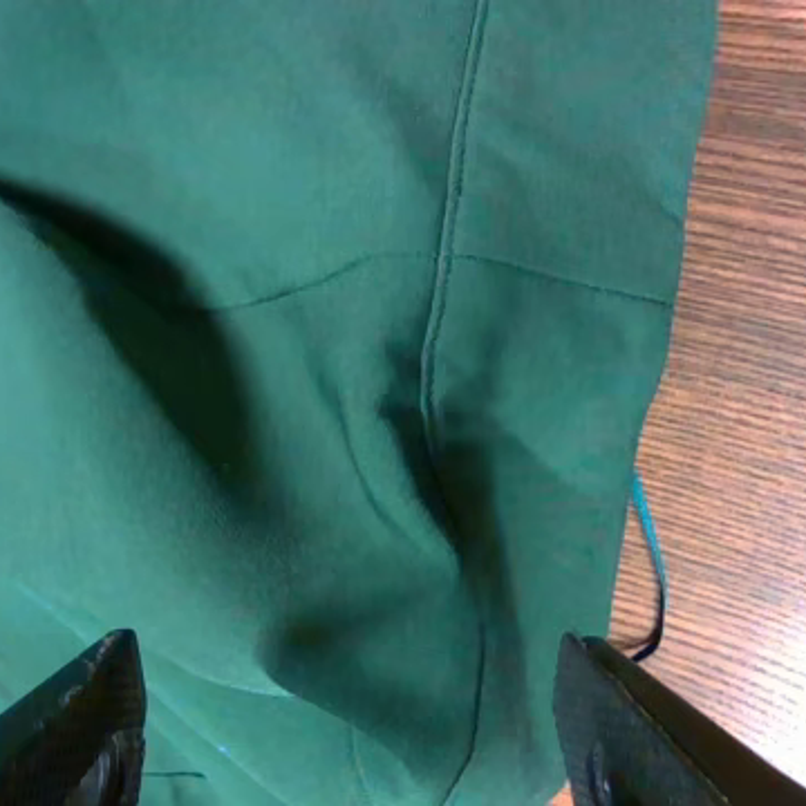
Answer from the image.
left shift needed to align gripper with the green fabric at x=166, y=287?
Yes.

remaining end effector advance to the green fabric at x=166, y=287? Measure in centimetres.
12.4

